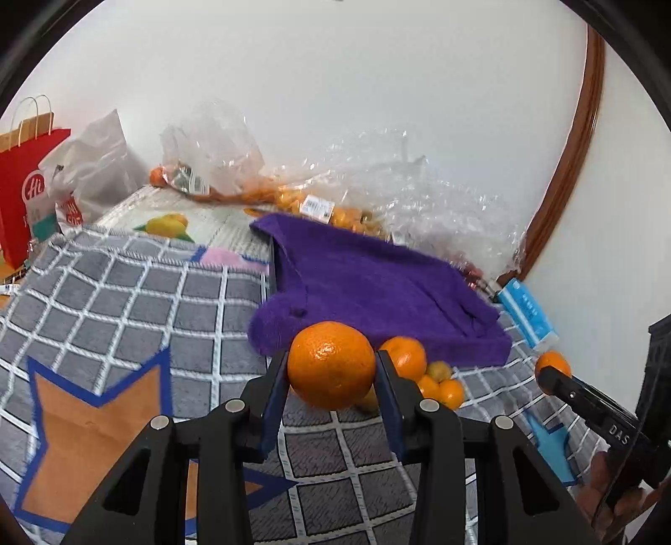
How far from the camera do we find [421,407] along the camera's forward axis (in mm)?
73

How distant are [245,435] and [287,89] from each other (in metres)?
0.536

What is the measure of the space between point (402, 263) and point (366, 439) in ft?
1.028

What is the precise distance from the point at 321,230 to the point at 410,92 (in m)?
0.372

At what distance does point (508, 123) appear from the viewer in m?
0.428

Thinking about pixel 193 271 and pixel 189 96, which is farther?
pixel 189 96

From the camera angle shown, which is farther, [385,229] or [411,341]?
[385,229]

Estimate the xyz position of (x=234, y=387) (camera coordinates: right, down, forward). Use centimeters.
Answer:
(-6.8, 6.7, 16.1)

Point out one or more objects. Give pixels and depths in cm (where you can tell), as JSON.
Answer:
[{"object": "purple towel", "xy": [377, 276], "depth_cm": 36.4}, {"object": "white plastic bag", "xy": [92, 167]}, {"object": "red paper bag", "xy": [25, 184]}, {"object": "blue tissue pack", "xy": [530, 314], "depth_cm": 40.0}]

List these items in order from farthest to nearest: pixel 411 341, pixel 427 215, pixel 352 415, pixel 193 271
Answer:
pixel 427 215
pixel 193 271
pixel 411 341
pixel 352 415

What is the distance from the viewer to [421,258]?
42.9 centimetres

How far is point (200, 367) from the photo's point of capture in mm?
162

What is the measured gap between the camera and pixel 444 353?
24.9 cm

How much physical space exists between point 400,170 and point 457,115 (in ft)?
0.688

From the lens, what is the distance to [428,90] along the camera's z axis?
0.393m

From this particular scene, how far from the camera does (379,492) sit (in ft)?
0.423

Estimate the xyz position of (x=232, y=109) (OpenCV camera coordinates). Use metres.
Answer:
(-0.132, -0.243, 0.262)

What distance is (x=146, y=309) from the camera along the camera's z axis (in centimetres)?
17.7
